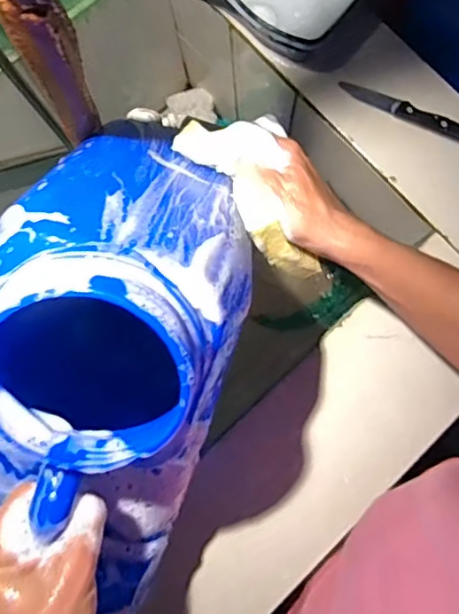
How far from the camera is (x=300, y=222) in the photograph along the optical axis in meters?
0.420

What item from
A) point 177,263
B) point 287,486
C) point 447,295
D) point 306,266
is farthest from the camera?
point 287,486

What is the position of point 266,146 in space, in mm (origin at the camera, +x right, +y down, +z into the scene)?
(29, -127, 433)

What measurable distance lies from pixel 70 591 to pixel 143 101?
0.815m

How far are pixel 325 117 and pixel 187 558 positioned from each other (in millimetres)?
460

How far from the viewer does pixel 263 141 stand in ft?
1.427

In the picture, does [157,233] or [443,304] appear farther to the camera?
[443,304]

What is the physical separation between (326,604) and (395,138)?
43.2 cm

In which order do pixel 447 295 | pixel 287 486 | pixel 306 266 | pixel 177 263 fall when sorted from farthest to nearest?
pixel 287 486
pixel 306 266
pixel 447 295
pixel 177 263

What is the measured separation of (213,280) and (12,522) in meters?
0.180

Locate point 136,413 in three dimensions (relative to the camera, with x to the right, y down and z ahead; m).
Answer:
(-0.060, 0.064, 0.396)

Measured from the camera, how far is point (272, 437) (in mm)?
590

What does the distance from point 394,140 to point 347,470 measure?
33.9 cm

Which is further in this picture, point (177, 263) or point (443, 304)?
point (443, 304)

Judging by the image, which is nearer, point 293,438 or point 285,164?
point 285,164

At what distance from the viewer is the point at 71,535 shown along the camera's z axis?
36.7 centimetres

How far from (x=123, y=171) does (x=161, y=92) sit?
0.629 meters

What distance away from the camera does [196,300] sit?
1.050ft

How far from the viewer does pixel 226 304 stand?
33.1 centimetres

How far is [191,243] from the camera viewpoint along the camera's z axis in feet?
1.110

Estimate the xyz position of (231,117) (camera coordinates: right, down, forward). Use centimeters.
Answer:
(0.5, -33.2, 95.5)

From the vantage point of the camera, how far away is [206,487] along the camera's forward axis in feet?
1.933

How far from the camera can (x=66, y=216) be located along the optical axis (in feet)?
1.058
